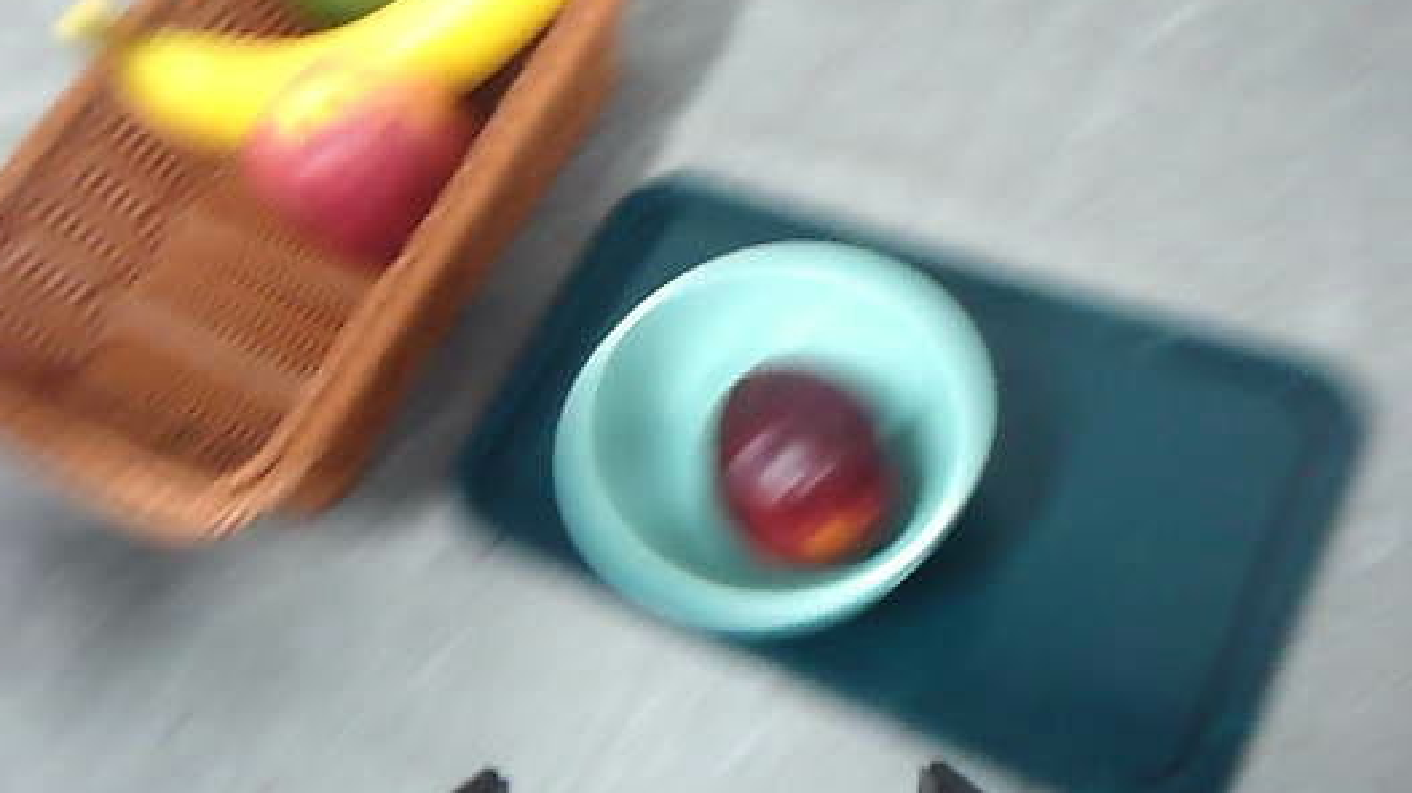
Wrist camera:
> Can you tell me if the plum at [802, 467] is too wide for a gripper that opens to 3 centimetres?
yes
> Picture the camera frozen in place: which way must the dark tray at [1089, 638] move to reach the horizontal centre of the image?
left
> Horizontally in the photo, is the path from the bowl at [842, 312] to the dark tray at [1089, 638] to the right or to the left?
right
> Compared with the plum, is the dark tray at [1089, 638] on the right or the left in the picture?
right
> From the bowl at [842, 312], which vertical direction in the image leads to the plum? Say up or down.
down
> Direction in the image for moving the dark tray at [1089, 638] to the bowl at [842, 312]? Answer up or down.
up
